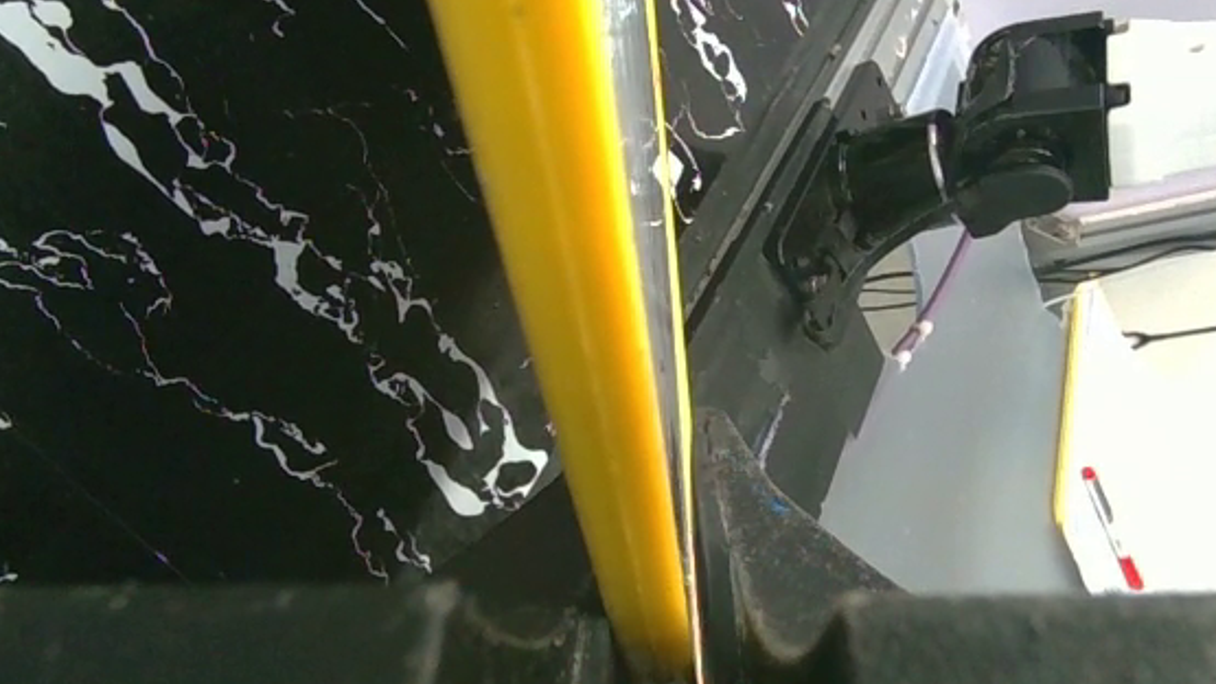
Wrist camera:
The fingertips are 14.0 cm off the table.
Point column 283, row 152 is 0.0 cm above the table.
